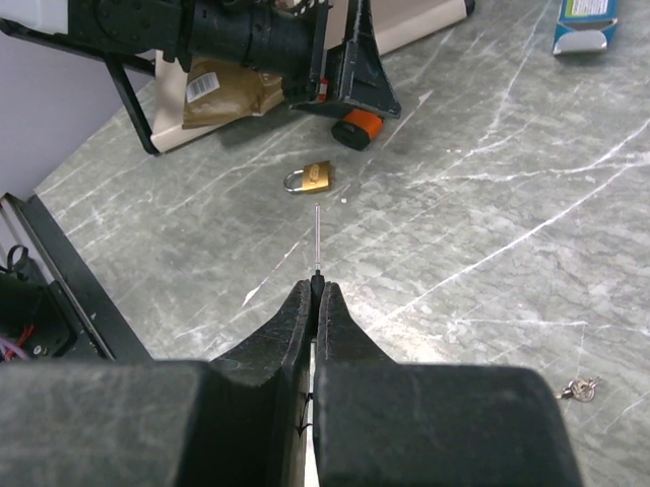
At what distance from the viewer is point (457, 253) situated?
35.8 cm

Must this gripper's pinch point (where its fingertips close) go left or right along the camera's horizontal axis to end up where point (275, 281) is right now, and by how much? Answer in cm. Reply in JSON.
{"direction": "left", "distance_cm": 5.3}

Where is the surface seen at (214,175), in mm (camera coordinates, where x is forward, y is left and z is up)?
(526, 155, 88)

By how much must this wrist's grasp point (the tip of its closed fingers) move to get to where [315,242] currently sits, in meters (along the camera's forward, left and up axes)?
(0.267, 0.013, 0.017)

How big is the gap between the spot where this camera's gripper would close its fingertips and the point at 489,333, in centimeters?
21.8

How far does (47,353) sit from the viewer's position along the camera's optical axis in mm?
451

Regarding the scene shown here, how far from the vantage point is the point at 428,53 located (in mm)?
505

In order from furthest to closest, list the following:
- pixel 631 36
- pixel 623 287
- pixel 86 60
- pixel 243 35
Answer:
pixel 86 60, pixel 631 36, pixel 243 35, pixel 623 287

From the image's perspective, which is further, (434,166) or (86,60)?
(86,60)

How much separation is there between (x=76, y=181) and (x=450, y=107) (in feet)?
1.896

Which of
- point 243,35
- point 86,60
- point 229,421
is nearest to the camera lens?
point 229,421

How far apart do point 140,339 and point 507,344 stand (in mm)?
366

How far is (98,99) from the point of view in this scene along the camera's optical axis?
0.706m

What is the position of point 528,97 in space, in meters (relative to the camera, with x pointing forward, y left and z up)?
(0.418, -0.207, 0.152)

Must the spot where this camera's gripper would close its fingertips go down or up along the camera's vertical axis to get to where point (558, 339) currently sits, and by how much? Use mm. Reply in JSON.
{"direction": "down", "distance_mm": 55}

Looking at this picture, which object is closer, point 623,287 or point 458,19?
point 623,287

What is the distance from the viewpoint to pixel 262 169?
50.0 centimetres

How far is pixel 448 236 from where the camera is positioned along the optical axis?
1.210 ft

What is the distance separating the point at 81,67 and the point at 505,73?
0.665 metres

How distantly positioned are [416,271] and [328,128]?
23.0 centimetres

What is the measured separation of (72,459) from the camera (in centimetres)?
2.9

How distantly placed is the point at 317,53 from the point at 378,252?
192 mm

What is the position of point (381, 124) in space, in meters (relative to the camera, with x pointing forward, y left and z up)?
(0.462, -0.057, 0.136)

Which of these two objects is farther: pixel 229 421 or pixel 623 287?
pixel 623 287

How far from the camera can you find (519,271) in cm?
33.2

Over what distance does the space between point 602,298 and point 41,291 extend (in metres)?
0.610

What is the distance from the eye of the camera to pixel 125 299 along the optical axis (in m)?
0.469
